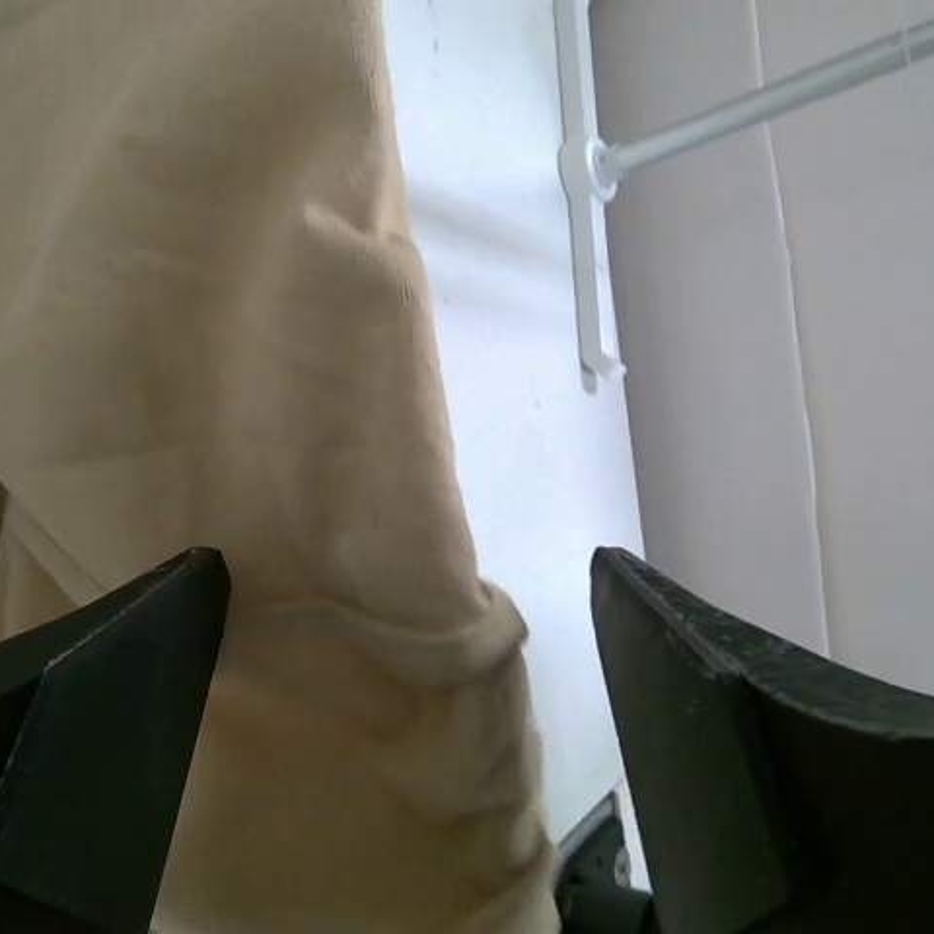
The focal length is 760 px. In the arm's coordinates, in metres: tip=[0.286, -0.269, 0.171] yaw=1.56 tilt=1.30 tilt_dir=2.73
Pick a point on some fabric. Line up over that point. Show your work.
Fabric: pixel (119, 320)
Where the gripper would land: (403, 560)
Error right in the picture ~ -0.037 m
Error up in the picture ~ 0.050 m
Picture right, in the arm's axes = (cos(yaw), sin(yaw)) = (cos(1.56), sin(1.56)) = (0.011, 1.000)
Picture up, in the arm's axes = (-sin(yaw), cos(yaw)) = (-1.000, 0.011)
Move = error right * picture right + error up * picture up = -0.037 * (0.011, 1.000) + 0.050 * (-1.000, 0.011) = (-0.050, -0.036) m
Goal = tip + move = (0.286, -0.269) + (-0.050, -0.036) = (0.236, -0.305) m
Length of the move = sqrt((-0.050)**2 + (-0.036)**2) = 0.062 m
Lined up before moving (within 0.02 m)? 0.062 >= 0.02, so no
